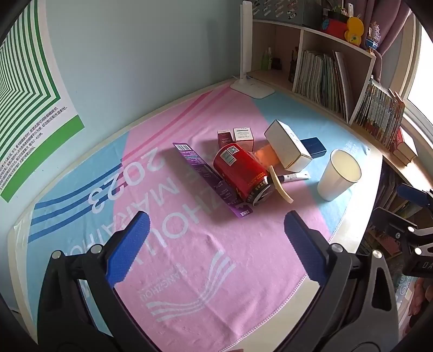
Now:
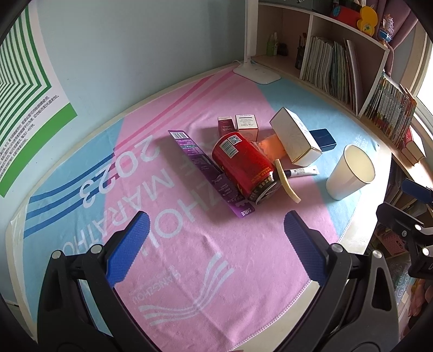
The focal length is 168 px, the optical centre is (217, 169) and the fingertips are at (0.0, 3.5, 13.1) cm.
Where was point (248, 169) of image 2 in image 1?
[245, 175]
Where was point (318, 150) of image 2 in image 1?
[308, 156]
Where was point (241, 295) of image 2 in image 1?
[242, 288]
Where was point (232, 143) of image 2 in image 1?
[231, 152]
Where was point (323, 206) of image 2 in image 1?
[315, 207]
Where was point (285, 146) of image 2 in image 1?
[278, 155]
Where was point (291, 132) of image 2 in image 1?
[283, 142]
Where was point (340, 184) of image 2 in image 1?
[329, 186]
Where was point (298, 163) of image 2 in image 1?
[290, 169]
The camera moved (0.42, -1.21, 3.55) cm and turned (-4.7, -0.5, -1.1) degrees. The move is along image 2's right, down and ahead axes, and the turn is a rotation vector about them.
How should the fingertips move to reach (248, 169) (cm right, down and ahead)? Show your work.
Match in image 1: (245, 175)
Lens distortion: small
With the camera's turn undone = (245, 175) rotated by (4.7, 0.5, 1.1) degrees = (247, 162)
Shift in y = 162 - 169 = -7 px, too small to triangulate
Estimated depth: about 23.2 cm
Right of the camera = (x - centre x) * depth / focal length = (248 - 217) * 23.2 / 168 = 4.3 cm
Down from the camera = (y - centre y) * depth / focal length = (169 - 169) * 23.2 / 168 = 0.0 cm
Offset = (right, down, depth) - fingertips = (4.3, 0.0, 23.2) - (0.0, 3.5, 13.1) = (4.3, -3.5, 10.1) cm
Between the fingers? no
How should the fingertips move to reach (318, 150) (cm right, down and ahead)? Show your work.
Match in image 1: (308, 156)
Lens distortion: too large to triangulate
Estimated depth: about 25.8 cm
Right of the camera: about 18.1 cm
Down from the camera: about -3.4 cm
Offset = (right, down, depth) - fingertips = (18.1, -3.4, 25.8) - (0.0, 3.5, 13.1) = (18.1, -6.9, 12.7) cm
Between the fingers? no
